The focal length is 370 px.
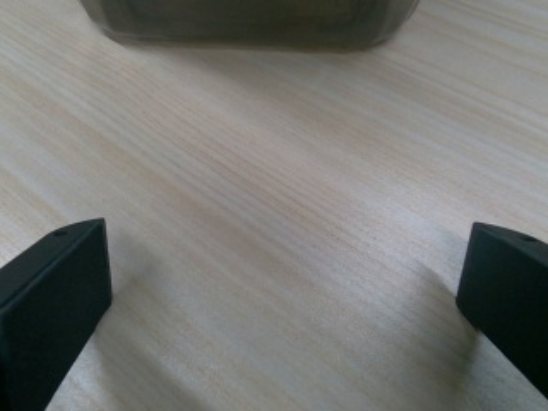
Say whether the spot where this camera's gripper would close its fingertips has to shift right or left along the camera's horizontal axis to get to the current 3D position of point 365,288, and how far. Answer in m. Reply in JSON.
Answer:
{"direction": "right", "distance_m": 0.024}

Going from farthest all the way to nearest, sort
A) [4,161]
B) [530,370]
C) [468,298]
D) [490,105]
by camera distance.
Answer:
[490,105] > [4,161] > [468,298] > [530,370]

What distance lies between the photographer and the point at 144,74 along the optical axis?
0.132m

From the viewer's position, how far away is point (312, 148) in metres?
0.122

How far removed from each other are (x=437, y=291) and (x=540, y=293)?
35 mm

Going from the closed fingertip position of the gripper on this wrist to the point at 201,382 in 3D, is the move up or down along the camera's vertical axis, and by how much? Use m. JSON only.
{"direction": "down", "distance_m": 0.036}

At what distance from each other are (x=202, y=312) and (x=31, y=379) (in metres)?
0.044

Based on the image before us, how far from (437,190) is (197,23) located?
0.099 m

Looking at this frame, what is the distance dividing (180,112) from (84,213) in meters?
0.046

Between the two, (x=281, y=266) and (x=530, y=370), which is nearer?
(x=530, y=370)

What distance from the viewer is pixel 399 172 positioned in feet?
0.393

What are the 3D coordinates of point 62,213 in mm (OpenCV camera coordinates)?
(-63, 2, 106)

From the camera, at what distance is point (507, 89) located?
0.138 metres

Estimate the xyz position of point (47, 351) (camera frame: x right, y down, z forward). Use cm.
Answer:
(-3.9, 2.5, 6.1)

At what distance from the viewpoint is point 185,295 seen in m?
0.098

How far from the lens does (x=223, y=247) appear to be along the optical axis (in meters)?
0.105

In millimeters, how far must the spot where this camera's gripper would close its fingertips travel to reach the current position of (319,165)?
25

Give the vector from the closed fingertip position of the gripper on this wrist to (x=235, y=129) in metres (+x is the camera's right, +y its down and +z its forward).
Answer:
(-0.013, -0.032, 0.011)

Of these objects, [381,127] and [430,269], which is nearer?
[430,269]

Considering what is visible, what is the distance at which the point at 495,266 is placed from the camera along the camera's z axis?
78mm

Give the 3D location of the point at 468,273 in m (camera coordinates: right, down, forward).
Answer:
(0.042, 0.015, 0.084)

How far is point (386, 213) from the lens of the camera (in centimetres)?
11.3

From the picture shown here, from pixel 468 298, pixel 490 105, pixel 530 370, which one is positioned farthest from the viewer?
pixel 490 105

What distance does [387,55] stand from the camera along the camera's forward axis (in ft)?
0.470

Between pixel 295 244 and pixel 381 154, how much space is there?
1.66 inches

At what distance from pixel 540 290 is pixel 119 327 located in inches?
3.60
